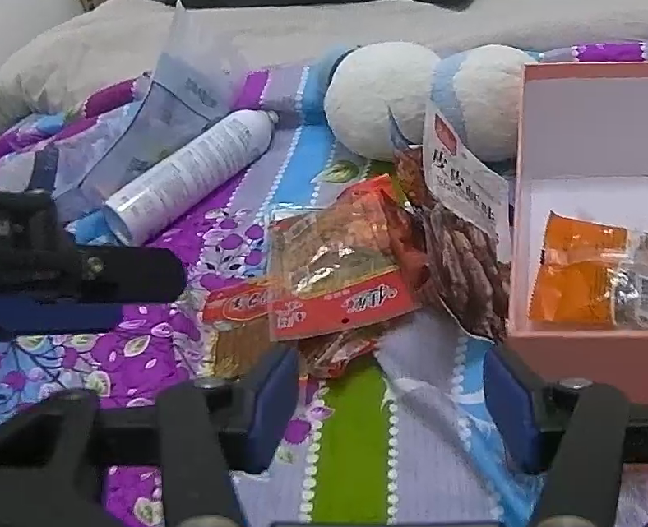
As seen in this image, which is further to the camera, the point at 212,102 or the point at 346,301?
the point at 212,102

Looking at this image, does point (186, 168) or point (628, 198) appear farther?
point (186, 168)

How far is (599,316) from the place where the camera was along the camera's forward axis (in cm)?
38.2

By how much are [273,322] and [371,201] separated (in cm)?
15.5

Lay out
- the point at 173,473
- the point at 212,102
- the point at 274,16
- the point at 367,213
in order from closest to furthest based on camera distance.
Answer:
the point at 173,473 → the point at 367,213 → the point at 212,102 → the point at 274,16

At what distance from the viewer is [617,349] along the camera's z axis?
0.826 feet

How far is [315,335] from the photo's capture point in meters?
0.435

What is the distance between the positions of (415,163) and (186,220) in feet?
0.888

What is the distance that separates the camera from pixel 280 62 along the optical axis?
29.52 inches

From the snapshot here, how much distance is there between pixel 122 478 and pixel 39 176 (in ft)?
1.270

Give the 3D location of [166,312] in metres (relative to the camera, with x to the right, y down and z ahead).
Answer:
(-0.134, 0.043, 0.508)

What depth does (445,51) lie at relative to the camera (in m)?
0.673

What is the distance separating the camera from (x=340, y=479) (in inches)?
14.08

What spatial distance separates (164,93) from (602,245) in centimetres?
44.2

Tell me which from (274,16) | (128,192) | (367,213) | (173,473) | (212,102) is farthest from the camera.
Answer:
(274,16)

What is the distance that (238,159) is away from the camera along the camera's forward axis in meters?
0.657

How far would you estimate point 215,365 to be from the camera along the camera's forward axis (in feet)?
1.485

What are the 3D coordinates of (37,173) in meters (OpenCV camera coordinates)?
(-0.323, -0.094, 0.626)

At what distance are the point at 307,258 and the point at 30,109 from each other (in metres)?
0.692

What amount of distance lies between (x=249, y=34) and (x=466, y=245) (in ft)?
1.832

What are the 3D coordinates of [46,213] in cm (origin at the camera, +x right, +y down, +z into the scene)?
(-7.6, -1.2, 15.5)

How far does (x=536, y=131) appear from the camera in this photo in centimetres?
51.3

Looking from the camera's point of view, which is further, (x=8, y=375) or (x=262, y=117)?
(x=262, y=117)
